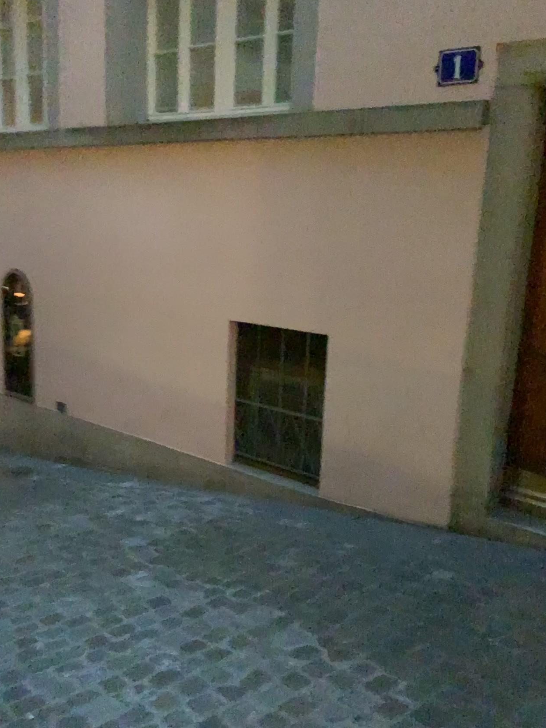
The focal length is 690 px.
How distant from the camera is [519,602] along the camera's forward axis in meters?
2.72

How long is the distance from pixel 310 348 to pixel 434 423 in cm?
86

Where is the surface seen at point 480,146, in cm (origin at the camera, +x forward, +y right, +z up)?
(317, 95, 100)

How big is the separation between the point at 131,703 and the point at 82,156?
387 cm

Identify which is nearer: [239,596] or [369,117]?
[239,596]

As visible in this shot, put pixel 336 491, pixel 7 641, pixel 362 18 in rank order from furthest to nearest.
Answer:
1. pixel 336 491
2. pixel 362 18
3. pixel 7 641

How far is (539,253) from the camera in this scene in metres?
3.31

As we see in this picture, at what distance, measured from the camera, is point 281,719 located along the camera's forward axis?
2096mm

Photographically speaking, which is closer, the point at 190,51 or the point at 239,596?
the point at 239,596

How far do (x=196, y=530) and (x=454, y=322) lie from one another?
176 centimetres

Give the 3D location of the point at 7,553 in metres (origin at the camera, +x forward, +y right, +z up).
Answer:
(3.56, -1.35, -0.96)

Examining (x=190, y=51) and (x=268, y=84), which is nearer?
(x=268, y=84)

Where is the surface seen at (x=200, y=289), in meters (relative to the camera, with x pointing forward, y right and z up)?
(4.41, -0.46, 0.47)

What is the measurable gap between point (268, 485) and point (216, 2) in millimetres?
3067

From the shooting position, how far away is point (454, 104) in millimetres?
3222

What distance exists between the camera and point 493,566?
120 inches

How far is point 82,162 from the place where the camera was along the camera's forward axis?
197 inches

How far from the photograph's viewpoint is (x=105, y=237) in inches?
194

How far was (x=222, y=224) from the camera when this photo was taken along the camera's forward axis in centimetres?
423

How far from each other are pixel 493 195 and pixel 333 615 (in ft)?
6.51

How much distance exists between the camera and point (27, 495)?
4.57 m

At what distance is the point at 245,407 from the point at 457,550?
171 centimetres

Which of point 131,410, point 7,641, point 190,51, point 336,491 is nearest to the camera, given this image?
point 7,641
